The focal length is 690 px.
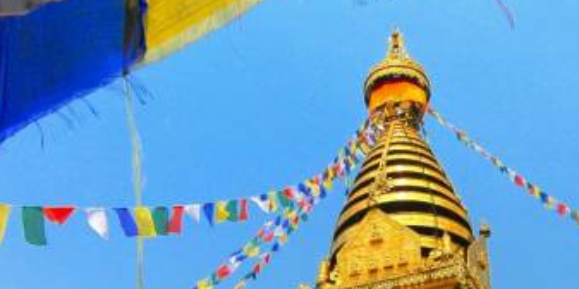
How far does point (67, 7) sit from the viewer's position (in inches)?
140

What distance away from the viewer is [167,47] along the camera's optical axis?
3.68 meters

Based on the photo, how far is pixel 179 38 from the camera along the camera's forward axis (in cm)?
364

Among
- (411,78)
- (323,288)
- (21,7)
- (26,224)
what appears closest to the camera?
(21,7)

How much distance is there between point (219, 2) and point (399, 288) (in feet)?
39.6

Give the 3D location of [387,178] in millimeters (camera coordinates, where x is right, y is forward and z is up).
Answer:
(2611, 18049, -891)

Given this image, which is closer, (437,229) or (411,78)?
(437,229)

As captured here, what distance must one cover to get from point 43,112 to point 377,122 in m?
18.2

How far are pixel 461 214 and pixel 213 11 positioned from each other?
15519 millimetres

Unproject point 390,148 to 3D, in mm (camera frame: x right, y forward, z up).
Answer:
(2900, 19381, -123)

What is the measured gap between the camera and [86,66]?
12.0ft

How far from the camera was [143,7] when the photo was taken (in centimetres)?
356

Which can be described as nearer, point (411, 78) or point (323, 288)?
point (323, 288)

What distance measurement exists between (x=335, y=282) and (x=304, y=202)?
401cm

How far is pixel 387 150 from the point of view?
63.2ft

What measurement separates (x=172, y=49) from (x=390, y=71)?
18.7 metres

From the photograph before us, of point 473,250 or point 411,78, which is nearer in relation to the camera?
point 473,250

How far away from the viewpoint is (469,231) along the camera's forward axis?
17860 millimetres

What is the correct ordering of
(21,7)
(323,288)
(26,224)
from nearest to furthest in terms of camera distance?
1. (21,7)
2. (26,224)
3. (323,288)

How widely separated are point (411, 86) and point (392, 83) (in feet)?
2.05

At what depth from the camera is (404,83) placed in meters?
21.8

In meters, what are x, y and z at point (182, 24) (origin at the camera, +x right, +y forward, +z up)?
(-0.51, 3.60, 0.59)

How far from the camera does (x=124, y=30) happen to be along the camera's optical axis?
11.8ft
